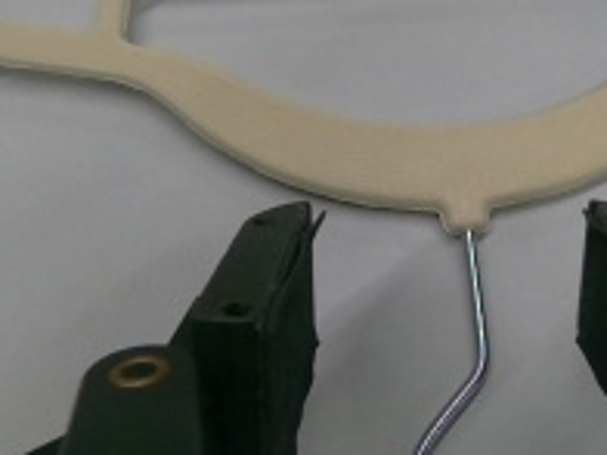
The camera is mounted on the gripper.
the point at column 469, row 249 depth value = 5.0 in
the point at column 425, row 174 distance from viewpoint = 5.2 in
3D distance between the point at column 500, row 29 and the point at column 518, row 410 = 3.5 in
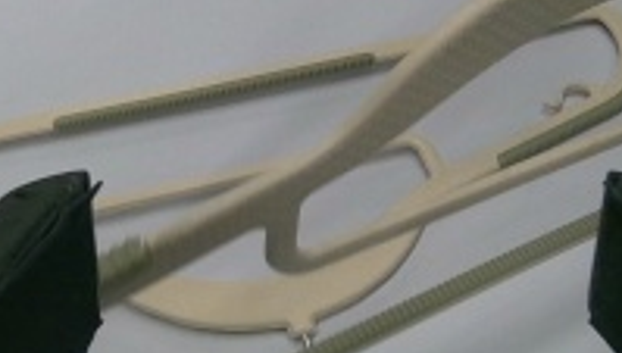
the point at column 92, row 64 depth value = 12.8 in
the point at column 101, row 210 distance from viewpoint = 10.3 in
3D distance between the point at column 436, row 338 and the point at column 92, row 64 = 8.1 in
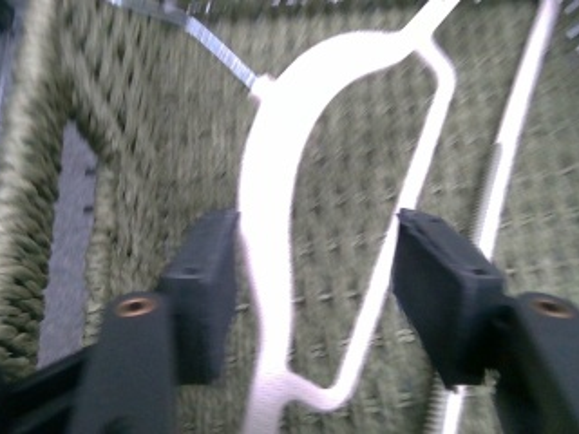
the point at column 514, row 207 depth value = 8.0 in
the point at column 210, row 47 distance from viewpoint = 9.3 in
3D distance between the point at column 210, row 405 and the point at column 210, row 47 = 7.8 in
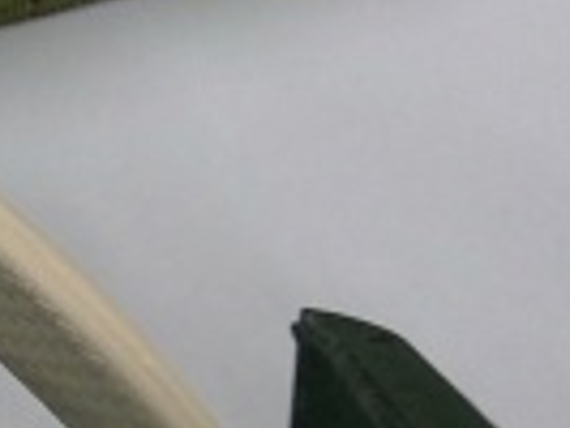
the point at column 87, row 44 depth value = 14.9 in
the point at column 126, row 53 distance from viewpoint = 14.8 in
3D distance between the point at column 126, row 53 and the point at column 447, row 66 = 5.0 in
